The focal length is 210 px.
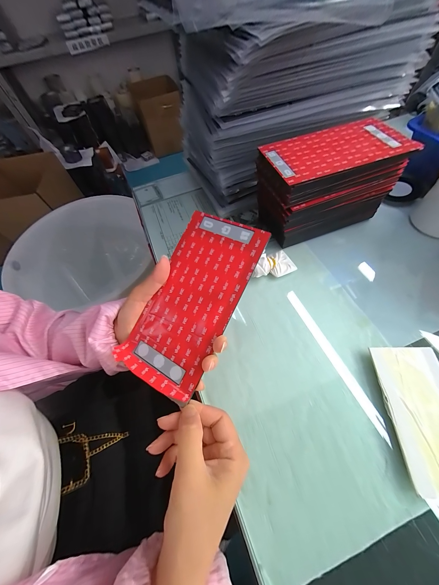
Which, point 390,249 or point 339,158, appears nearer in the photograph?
point 339,158

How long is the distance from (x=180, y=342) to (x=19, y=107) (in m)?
2.640

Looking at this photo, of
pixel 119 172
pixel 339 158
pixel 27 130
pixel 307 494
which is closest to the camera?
pixel 307 494

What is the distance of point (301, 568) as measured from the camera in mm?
203

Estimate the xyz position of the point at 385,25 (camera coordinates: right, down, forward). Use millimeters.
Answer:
(234, -376, 298)

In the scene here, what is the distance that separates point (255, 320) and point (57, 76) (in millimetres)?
2726

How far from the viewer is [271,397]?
0.276 m

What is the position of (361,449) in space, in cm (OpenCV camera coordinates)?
(16.2, 18.0, 24.2)

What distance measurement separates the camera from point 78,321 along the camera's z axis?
0.898 feet

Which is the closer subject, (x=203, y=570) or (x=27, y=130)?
(x=203, y=570)

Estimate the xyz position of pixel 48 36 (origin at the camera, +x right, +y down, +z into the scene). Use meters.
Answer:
(-1.315, -1.970, 1.627)

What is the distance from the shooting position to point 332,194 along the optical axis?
0.321 m

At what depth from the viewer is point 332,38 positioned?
11.13 inches

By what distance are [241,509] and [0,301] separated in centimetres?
39.9

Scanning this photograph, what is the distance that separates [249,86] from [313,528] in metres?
0.515

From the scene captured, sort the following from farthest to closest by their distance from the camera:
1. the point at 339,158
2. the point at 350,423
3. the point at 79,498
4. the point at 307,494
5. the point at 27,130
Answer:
the point at 27,130 > the point at 79,498 > the point at 339,158 > the point at 350,423 > the point at 307,494

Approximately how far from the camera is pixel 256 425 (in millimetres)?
260

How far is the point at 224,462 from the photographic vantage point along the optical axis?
17.7cm

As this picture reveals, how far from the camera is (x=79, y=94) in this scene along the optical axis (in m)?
1.842

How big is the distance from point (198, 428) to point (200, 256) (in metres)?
0.170

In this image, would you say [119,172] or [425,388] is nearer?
[425,388]

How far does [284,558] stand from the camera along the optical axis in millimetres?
206

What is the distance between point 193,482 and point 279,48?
0.452m
